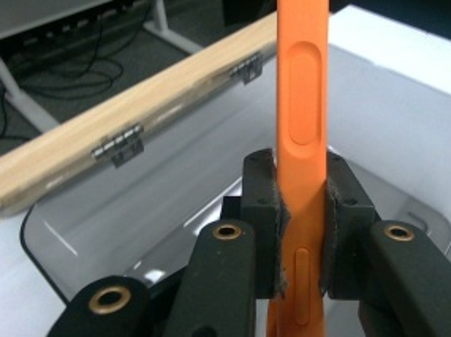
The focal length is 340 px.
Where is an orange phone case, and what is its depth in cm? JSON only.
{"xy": [295, 310], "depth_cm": 8.8}
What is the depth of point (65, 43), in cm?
169.3
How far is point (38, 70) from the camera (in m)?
1.544
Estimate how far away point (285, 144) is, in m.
0.087
